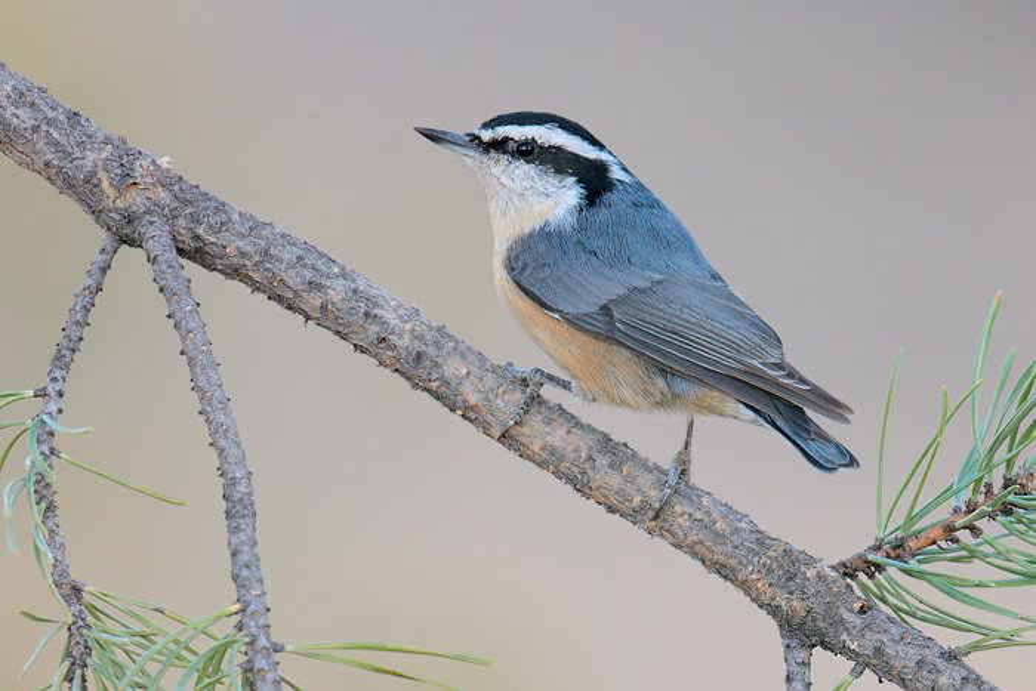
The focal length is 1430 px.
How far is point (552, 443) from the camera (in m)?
0.226
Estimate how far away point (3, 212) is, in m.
0.359
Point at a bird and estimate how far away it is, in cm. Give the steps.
Pixel: (628, 293)
Edges: (419, 129), (832, 471)
Apparent size = sqrt((832 - 419)^2 + (471 - 129)^2) = 536 px
Actual size: about 10.6 cm
Depth = focal length * actual size / apparent size = 1430 * 10.6 / 536 = 28.3 cm
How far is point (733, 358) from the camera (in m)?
0.265
